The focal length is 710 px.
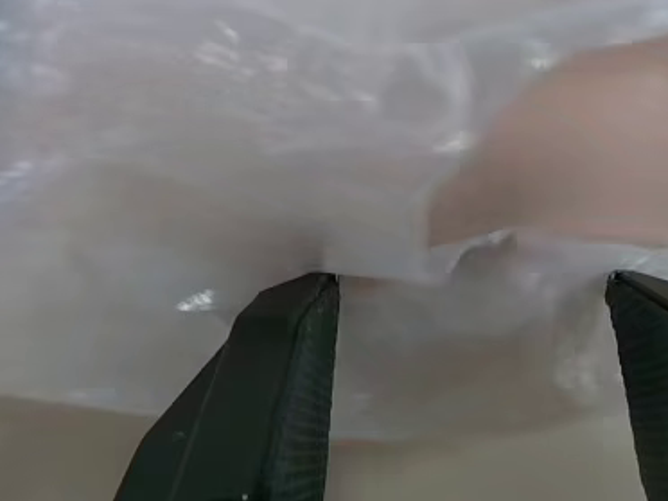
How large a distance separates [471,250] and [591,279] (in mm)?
17

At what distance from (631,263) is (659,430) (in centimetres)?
2.7

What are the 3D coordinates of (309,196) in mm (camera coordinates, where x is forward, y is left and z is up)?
(88, 3, 7)

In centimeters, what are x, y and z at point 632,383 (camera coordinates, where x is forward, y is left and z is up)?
(8.4, -3.7, -1.6)

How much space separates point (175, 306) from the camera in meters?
0.093

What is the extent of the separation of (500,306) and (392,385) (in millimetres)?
18

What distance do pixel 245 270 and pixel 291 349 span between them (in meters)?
0.021

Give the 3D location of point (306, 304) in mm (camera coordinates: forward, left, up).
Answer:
(81, 3, -6)

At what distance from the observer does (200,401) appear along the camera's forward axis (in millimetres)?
69

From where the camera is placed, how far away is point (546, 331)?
95mm

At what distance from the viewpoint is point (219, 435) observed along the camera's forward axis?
6.5 centimetres

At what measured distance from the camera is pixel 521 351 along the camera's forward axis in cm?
9.6

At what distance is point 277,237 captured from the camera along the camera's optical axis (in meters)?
0.089

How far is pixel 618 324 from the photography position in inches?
3.38

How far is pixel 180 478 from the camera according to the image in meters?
0.062

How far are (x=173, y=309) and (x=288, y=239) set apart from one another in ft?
0.058

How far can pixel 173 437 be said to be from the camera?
66 mm
